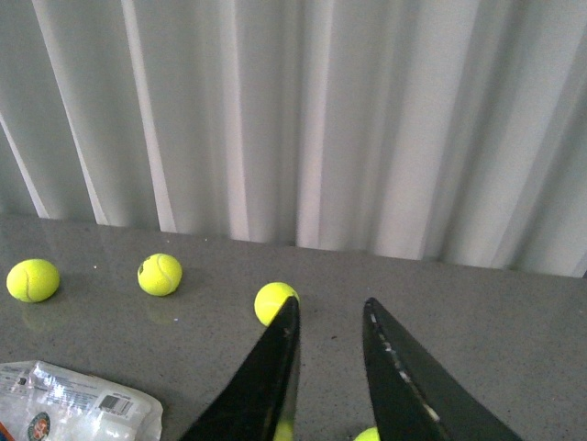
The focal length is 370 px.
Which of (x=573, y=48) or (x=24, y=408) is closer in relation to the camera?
(x=24, y=408)

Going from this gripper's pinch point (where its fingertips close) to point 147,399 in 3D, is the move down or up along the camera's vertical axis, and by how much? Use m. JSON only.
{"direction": "down", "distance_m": 0.162}

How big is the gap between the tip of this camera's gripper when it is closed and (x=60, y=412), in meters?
0.40

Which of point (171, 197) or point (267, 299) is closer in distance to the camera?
point (267, 299)

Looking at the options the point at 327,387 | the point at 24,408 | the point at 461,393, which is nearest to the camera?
the point at 461,393

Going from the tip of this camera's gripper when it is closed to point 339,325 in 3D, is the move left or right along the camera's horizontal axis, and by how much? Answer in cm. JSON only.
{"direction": "right", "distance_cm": 6.3}

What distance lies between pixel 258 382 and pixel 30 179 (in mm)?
838

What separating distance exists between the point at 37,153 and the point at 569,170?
3.189 feet

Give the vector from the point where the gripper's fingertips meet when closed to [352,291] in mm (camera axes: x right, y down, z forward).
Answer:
(95, 94, 538)

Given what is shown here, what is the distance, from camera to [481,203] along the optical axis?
2.144 feet

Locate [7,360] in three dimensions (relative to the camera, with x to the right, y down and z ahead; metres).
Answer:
(-0.386, 0.183, 0.488)

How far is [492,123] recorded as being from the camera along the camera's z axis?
59.0 centimetres

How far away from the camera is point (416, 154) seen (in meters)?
0.61

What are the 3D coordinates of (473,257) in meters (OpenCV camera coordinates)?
(0.349, 0.064, 0.706)

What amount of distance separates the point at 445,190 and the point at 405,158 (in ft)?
0.33

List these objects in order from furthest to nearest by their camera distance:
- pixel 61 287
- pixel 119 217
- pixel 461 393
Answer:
1. pixel 119 217
2. pixel 61 287
3. pixel 461 393

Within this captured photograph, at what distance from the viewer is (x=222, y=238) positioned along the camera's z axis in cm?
76.7

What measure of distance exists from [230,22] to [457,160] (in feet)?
1.41

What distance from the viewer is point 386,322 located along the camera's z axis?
85 mm

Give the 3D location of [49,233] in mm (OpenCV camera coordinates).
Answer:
(-511, 19, 756)

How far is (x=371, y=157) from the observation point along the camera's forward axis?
0.64 metres

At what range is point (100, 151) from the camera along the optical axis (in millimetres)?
672

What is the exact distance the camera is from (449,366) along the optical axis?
0.50 metres

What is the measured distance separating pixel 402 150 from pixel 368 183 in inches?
3.35

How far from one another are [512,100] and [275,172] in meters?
0.40

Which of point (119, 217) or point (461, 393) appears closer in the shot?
point (461, 393)

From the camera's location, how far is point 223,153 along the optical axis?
0.66m
